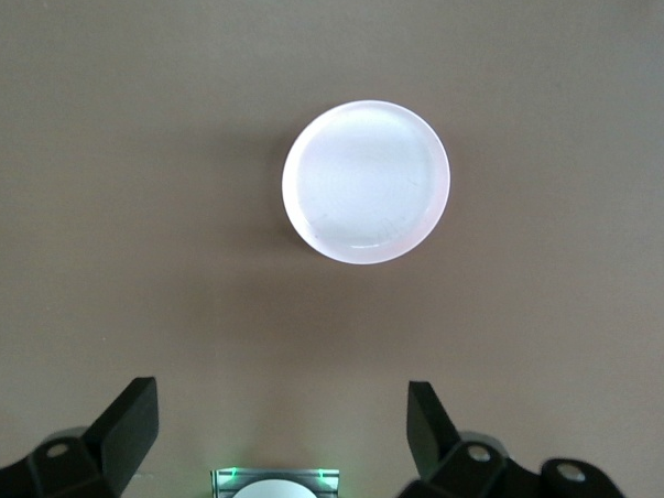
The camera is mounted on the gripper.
Looking down the gripper's axis, how far ahead of the tips is the plate @ (367, 177)? In inches, please. Roughly is fine. Use a full sentence. -> Along where the gripper points, the separation between its tips and the plate @ (367, 177) is 13 inches.
Which direction, up or down in its own view, must the hand go to point right at the plate @ (367, 177)? Use a full sentence. -> To point right at the plate @ (367, 177), the image-frame shift for the gripper is up.
Before grasping the plate @ (367, 177), does the gripper need to go left? -> No.
